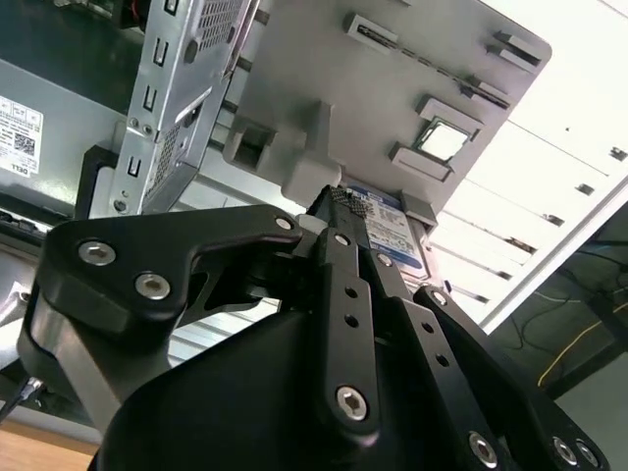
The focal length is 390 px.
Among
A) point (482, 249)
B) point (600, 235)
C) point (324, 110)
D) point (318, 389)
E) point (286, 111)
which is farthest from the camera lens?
point (600, 235)

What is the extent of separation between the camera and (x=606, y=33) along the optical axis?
0.308m

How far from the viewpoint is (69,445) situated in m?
1.418

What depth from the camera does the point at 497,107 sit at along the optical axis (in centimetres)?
31.3

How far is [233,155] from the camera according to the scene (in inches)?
12.95

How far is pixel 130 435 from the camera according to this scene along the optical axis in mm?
52

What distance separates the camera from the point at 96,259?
71mm

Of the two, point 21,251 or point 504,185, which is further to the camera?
point 21,251

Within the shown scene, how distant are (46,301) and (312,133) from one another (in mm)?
232

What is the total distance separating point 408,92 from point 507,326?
1542 mm

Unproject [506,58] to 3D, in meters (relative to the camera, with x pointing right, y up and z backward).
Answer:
(0.148, 0.133, -0.293)

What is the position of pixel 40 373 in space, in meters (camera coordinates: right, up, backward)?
(-0.057, -0.029, -0.080)

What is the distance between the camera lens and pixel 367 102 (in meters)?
0.337

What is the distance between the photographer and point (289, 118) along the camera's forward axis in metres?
0.348

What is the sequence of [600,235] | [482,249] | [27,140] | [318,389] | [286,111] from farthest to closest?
[600,235] > [482,249] > [286,111] > [27,140] > [318,389]

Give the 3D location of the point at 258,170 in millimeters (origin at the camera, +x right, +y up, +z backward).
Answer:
(-46, 54, -335)

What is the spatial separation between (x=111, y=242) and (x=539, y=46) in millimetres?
346

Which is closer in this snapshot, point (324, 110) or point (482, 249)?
point (324, 110)

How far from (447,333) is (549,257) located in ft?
1.274

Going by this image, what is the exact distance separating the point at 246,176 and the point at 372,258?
28.1cm

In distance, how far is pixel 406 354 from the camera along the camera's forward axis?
88 millimetres

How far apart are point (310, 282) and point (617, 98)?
1.219 ft

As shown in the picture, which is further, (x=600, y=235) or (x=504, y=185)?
(x=600, y=235)
